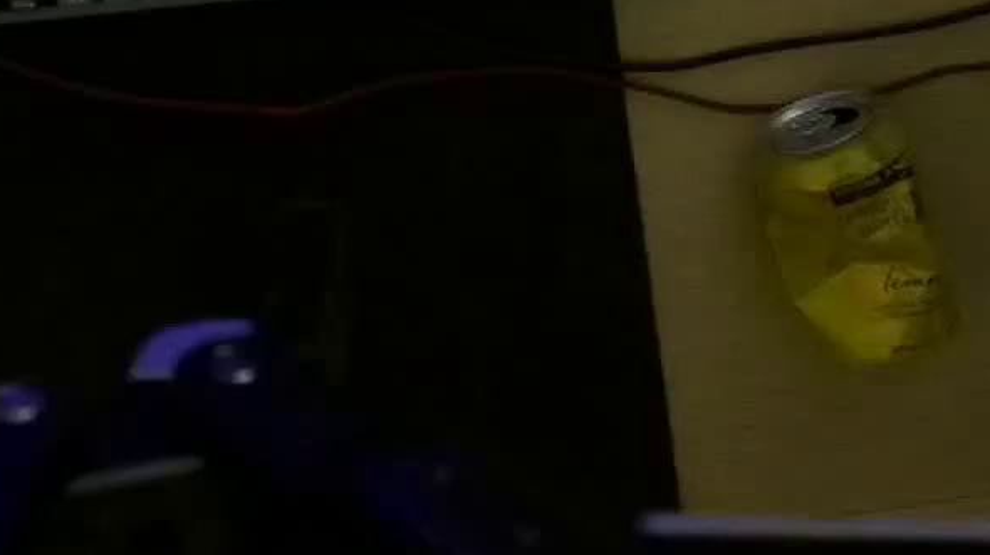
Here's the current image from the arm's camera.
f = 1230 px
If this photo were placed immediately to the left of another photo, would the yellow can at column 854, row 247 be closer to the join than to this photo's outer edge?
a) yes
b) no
a
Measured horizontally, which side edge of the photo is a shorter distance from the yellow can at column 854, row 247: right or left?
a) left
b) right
b
